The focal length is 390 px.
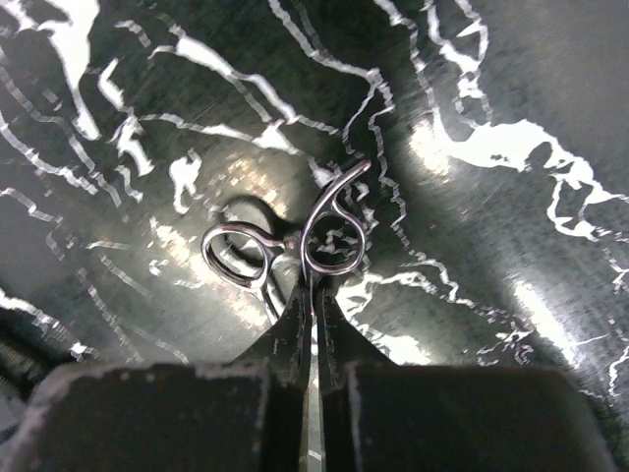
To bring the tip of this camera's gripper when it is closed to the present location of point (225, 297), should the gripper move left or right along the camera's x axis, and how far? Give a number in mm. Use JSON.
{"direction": "left", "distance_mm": 37}

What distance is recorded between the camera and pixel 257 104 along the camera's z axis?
118 mm

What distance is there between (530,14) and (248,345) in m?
0.110

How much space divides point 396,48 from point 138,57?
0.076 meters

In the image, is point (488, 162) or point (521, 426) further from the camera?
point (488, 162)

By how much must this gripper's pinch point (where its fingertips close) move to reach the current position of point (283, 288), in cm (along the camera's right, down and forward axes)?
(-1.2, 0.0, 0.5)

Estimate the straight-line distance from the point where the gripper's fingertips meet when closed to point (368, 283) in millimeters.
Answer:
21

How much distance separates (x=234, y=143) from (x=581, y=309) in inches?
5.63

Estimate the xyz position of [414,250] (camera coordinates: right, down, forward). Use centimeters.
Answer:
(3.5, 0.4, 14.0)

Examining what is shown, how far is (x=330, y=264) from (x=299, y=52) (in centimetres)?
7.3

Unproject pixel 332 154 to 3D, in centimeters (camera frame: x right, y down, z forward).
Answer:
(0.5, -2.7, 12.4)

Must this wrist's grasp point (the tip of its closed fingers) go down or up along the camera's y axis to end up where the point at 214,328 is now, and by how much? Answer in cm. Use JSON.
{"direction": "down", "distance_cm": 2.0}

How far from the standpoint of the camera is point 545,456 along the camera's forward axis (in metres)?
0.028

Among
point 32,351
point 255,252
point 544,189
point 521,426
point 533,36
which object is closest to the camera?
point 521,426

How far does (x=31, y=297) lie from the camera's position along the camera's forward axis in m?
0.170

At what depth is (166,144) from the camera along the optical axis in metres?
0.127

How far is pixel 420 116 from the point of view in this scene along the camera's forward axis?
0.116 m

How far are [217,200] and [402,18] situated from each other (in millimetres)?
81

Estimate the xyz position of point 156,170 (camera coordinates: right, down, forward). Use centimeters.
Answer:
(-5.6, -2.4, 13.2)

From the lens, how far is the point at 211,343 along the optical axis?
175 mm

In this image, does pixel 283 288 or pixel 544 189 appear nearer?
pixel 544 189

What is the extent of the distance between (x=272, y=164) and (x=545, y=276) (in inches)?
4.22

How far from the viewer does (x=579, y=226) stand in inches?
5.10

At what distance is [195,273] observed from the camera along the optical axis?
0.507 ft

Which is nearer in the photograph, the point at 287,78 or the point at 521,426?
the point at 521,426

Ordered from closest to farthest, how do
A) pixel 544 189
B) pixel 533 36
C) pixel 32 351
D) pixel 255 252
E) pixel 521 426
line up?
pixel 521 426, pixel 533 36, pixel 544 189, pixel 255 252, pixel 32 351

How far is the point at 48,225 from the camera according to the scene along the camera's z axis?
0.487ft
